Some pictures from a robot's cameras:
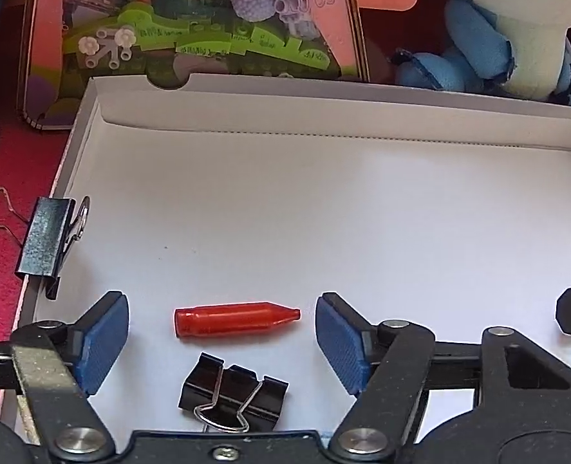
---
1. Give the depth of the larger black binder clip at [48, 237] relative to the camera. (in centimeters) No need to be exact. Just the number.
15
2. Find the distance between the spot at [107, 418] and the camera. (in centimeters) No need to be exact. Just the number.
15
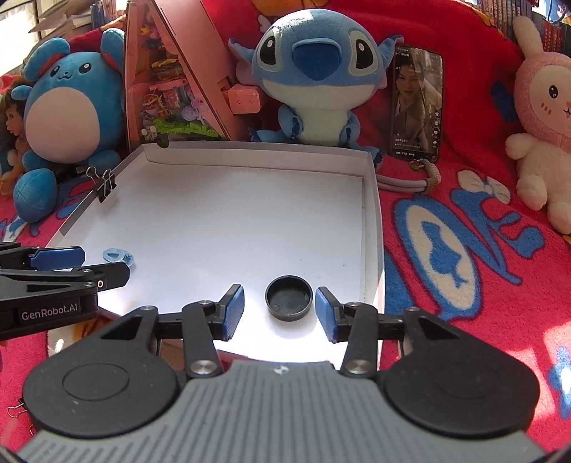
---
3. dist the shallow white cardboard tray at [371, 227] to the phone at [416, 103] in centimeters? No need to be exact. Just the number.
21
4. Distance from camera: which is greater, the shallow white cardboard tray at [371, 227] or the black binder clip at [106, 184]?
black binder clip
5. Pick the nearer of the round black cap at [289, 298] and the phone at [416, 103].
round black cap
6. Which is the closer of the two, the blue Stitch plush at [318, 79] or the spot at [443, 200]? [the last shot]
blue Stitch plush at [318, 79]
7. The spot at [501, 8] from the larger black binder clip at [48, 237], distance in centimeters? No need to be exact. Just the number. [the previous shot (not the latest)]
23
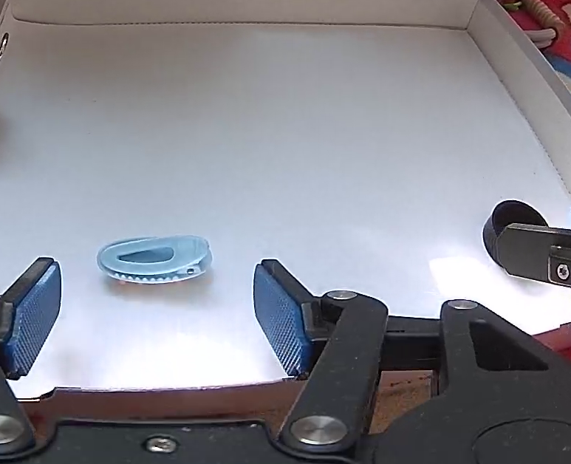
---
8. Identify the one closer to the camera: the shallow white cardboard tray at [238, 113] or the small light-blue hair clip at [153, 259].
small light-blue hair clip
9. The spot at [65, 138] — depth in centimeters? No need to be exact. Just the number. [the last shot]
22
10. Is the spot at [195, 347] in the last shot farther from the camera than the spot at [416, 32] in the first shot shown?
no
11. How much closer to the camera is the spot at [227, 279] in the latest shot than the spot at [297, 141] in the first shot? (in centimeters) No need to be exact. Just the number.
3
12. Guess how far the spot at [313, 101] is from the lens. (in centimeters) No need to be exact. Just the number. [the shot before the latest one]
25
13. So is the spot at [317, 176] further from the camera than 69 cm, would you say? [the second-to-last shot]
no
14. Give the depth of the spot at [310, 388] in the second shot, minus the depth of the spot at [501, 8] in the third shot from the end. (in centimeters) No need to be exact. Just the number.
-16
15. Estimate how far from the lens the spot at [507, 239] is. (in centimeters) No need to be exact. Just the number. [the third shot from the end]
22
